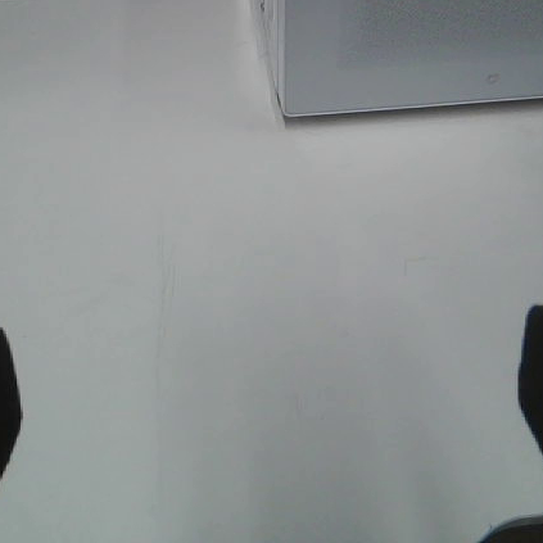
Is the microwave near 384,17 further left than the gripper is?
no
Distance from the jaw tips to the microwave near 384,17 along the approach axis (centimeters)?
38.8 centimeters
